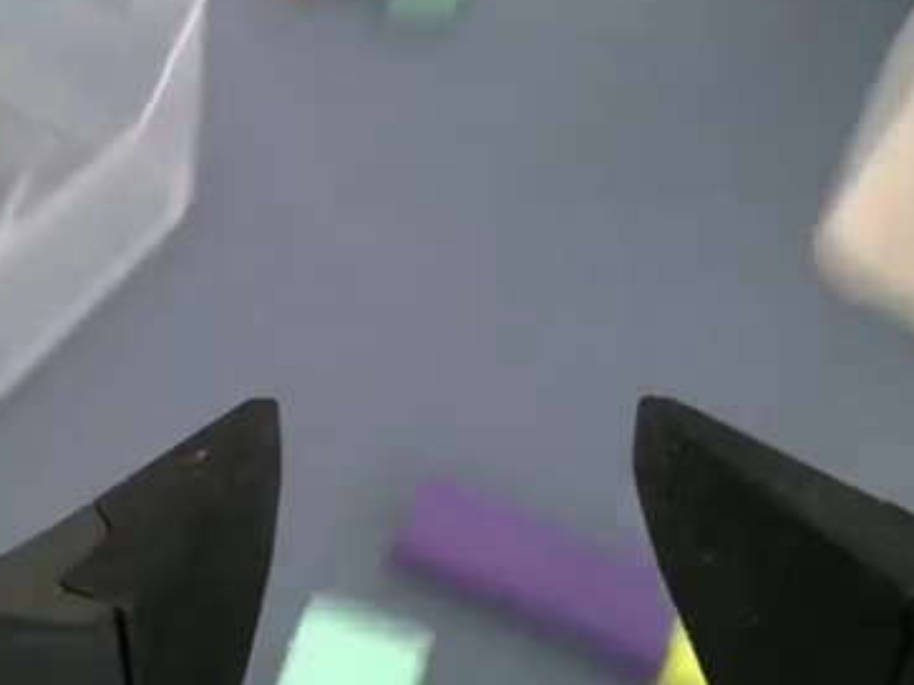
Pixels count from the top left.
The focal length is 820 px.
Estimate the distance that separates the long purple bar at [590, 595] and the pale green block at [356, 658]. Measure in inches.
That's roughly 2.4 in.

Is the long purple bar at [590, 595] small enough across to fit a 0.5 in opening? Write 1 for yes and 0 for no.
0

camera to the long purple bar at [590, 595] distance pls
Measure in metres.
The long purple bar at [590, 595] sits about 0.209 m away.

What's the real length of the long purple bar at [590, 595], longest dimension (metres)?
0.073 m or so.

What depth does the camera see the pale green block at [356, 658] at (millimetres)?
198 mm from the camera.

